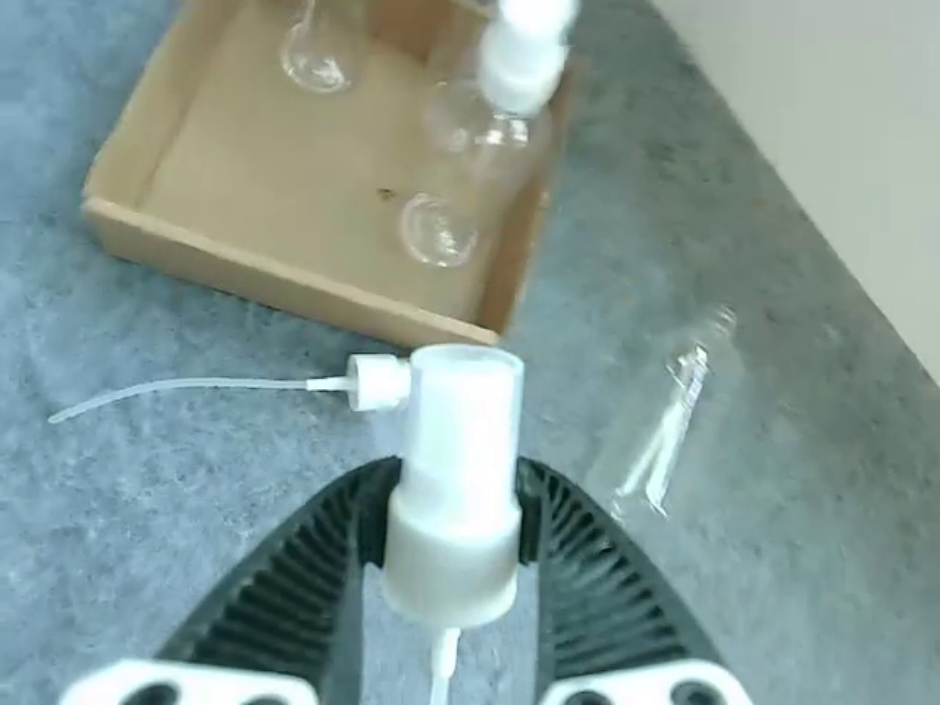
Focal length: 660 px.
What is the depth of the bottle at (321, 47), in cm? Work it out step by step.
Actual size ~ 3.9 cm
Endpoints: (282, 47), (367, 47)
Size in the image = 367 - 282 = 85 px
Distance from the camera = focal length * actual size / size in the image = 660 * 3.9 / 85 = 30.3 cm
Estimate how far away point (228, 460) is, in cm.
24.9
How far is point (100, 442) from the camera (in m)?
0.238
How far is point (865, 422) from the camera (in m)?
0.347
